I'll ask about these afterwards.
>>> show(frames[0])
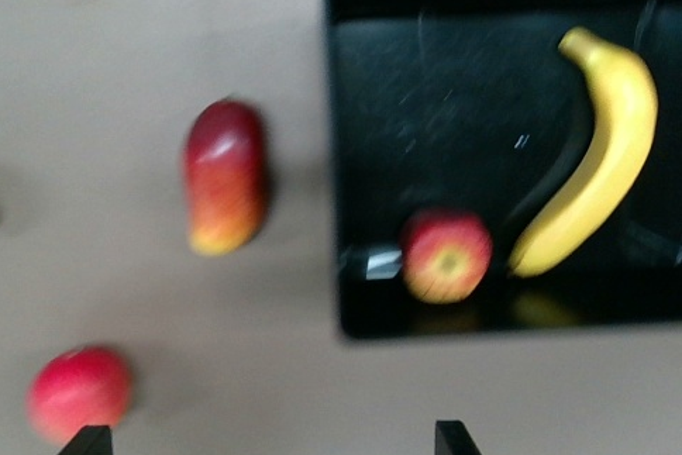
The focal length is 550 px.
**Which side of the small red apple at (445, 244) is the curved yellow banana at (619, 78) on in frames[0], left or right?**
Right

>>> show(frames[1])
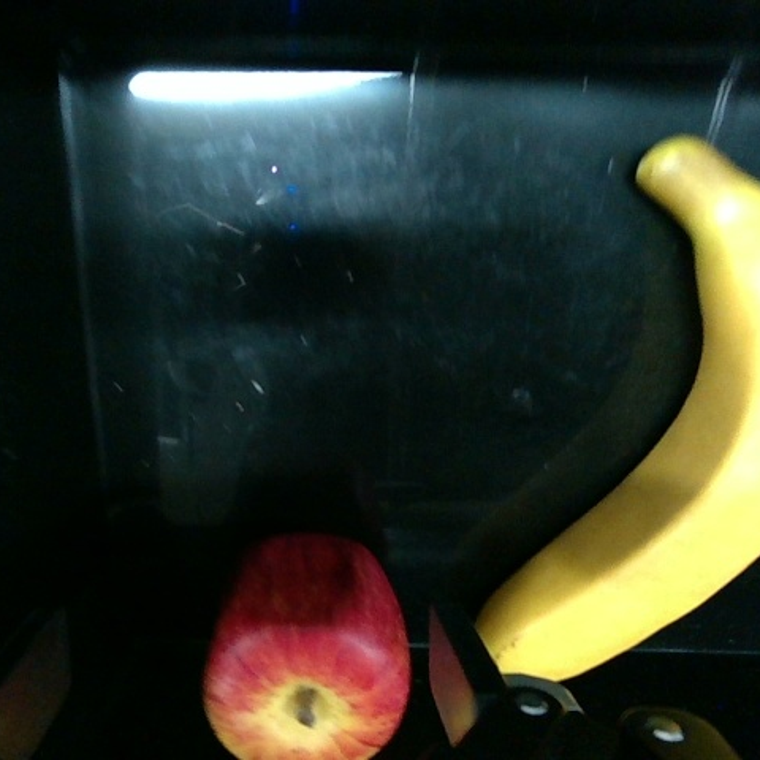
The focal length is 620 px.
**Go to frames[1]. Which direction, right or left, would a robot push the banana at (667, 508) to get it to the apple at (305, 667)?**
Left

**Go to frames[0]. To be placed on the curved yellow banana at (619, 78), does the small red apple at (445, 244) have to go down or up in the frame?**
Up

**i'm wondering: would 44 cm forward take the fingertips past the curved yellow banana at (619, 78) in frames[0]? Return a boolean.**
True

